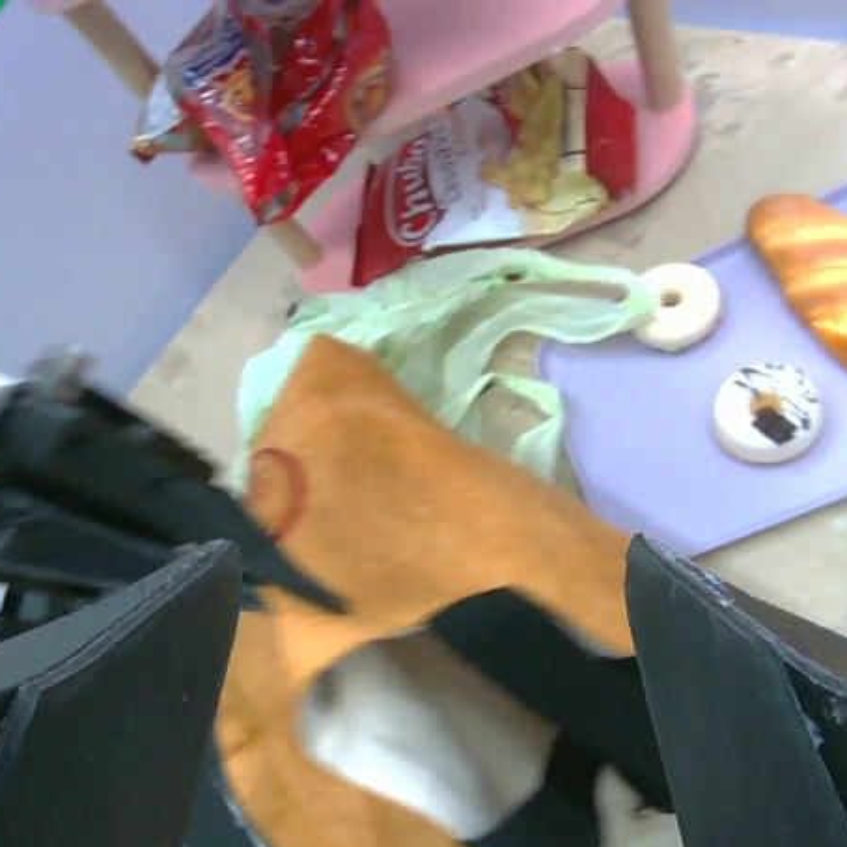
In this image, how far are the gripper's fingertips from the lilac tray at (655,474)? Answer: roughly 0.399 metres
